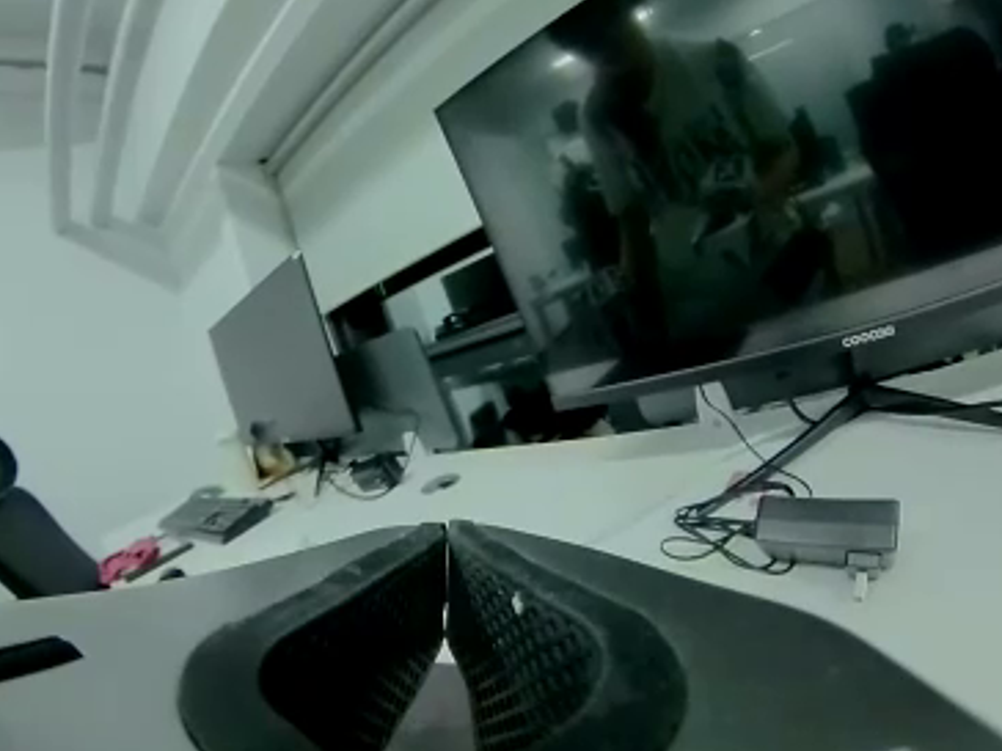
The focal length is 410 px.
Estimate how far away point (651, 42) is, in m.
0.284
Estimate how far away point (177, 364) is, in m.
1.730
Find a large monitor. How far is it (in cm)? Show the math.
Pixel: (271, 345)
Endpoints: (253, 290), (302, 442)
Apparent span = sqrt((302 - 253)**2 + (442 - 290)**2) = 160 px
True span ~ 35.9 cm
Depth = focal length * true span / apparent span = 410 * 35.9 / 160 = 92.0 cm
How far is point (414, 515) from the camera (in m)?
0.552
